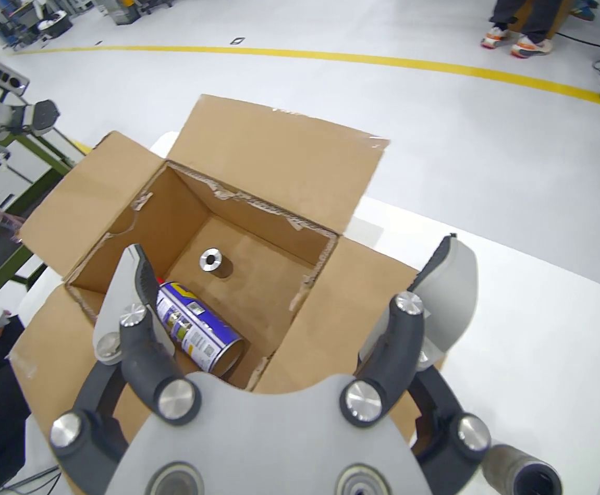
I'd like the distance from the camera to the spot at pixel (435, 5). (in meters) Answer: 1.80 m
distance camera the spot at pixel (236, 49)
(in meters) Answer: 2.06 m
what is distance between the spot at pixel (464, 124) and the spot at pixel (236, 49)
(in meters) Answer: 2.02 m
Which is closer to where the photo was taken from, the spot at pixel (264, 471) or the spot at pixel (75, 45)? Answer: the spot at pixel (264, 471)
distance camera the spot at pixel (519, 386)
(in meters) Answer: 0.31 m
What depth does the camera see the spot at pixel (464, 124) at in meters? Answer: 1.23 m
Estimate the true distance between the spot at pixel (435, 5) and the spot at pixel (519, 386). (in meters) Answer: 2.73 m
